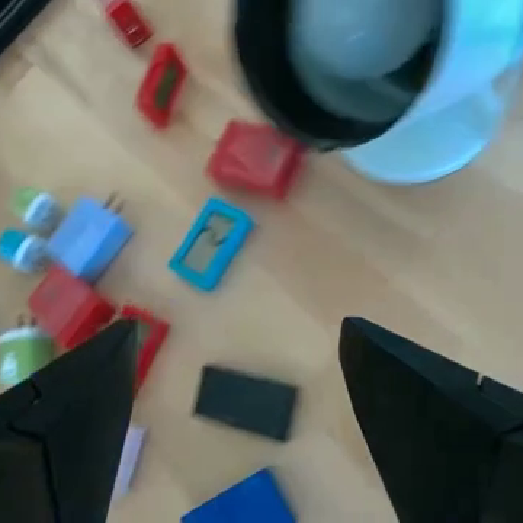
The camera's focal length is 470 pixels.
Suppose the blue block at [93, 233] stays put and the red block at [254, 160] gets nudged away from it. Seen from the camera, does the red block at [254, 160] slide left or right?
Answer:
right
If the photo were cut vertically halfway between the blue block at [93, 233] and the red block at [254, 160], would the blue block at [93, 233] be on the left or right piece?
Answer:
left
